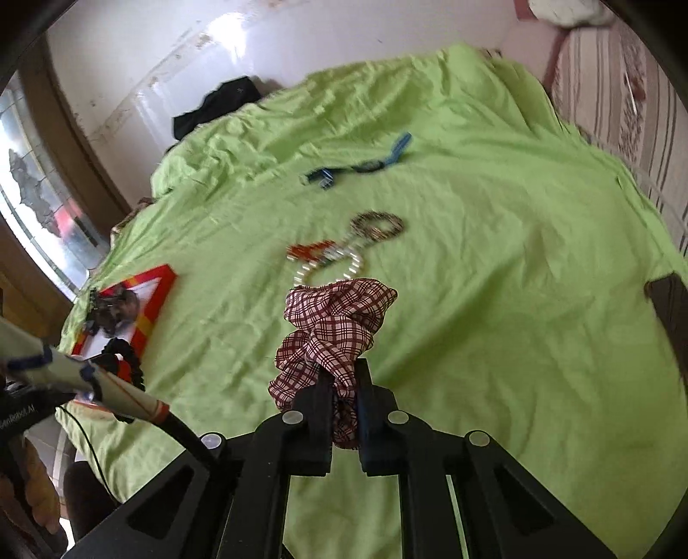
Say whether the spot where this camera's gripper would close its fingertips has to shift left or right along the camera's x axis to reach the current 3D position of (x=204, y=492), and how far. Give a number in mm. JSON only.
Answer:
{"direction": "left", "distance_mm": 37}

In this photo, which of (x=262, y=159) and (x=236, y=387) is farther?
(x=262, y=159)

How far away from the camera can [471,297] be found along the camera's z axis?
0.208 m

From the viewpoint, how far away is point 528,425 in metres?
0.124

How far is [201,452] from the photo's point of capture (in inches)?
2.19

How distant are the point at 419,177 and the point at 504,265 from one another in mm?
216

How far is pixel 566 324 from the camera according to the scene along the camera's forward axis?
157mm

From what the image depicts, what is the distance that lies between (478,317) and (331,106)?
512 mm

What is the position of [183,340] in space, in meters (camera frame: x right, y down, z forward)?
(-0.194, 0.055, 0.285)

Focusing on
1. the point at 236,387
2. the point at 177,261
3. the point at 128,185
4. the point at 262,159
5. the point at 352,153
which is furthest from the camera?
the point at 128,185

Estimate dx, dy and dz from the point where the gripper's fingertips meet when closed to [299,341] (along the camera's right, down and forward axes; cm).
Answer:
(-2.2, -1.3, 0.9)

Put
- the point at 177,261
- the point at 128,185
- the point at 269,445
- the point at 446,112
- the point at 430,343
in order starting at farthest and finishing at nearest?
the point at 128,185, the point at 177,261, the point at 446,112, the point at 430,343, the point at 269,445

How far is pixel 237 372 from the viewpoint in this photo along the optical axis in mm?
235

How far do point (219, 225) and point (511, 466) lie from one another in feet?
1.710

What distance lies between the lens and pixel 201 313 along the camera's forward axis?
0.308m

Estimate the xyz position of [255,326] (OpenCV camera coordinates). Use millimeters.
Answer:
(-89, 32, 269)

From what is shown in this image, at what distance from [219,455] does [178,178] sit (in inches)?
33.39

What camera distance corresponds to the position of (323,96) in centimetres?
45.5

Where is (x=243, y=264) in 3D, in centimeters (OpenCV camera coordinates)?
(-13.2, -4.5, 34.4)

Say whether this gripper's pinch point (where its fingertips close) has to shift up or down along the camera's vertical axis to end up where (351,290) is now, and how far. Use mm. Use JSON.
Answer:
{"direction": "up", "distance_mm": 40}

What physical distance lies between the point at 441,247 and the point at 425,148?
0.261m

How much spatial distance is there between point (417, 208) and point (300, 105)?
1.298 feet

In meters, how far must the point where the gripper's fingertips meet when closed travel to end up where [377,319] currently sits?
0.031

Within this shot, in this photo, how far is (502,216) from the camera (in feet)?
0.826

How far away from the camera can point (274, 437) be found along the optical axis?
6.9cm

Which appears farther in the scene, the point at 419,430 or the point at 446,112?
the point at 446,112

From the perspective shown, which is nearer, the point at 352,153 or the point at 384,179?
the point at 384,179
